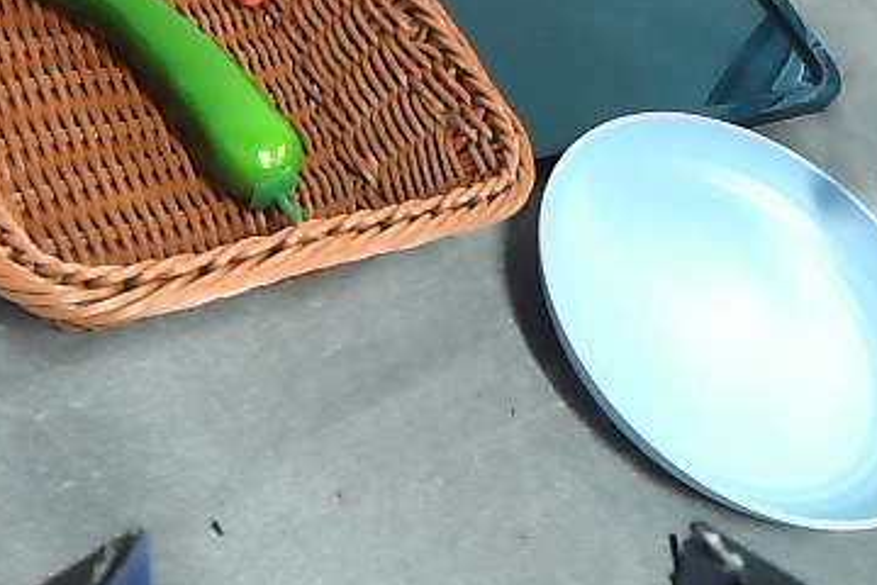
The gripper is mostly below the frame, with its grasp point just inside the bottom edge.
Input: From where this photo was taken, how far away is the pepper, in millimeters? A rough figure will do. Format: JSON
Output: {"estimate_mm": 386}
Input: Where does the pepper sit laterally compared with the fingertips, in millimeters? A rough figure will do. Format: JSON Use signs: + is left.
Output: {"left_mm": 104}
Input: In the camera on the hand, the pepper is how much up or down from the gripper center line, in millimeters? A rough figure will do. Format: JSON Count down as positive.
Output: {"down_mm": -38}
